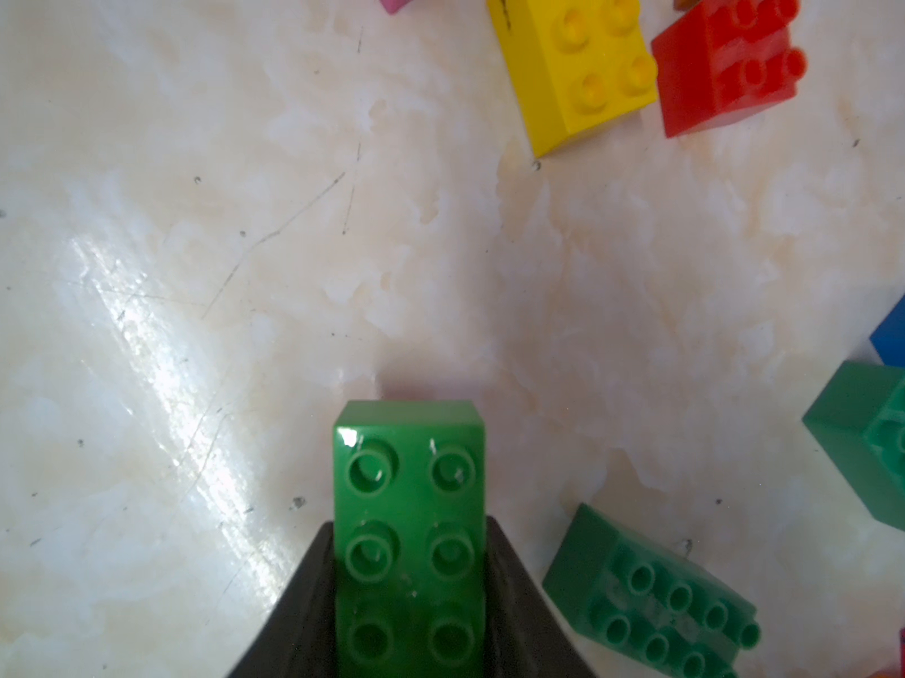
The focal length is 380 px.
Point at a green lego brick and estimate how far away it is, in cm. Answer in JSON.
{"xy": [407, 448], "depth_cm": 8.2}
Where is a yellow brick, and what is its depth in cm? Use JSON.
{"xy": [580, 62], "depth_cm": 10.6}
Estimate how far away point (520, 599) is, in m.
0.07
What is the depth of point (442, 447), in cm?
8.1
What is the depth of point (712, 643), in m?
0.12
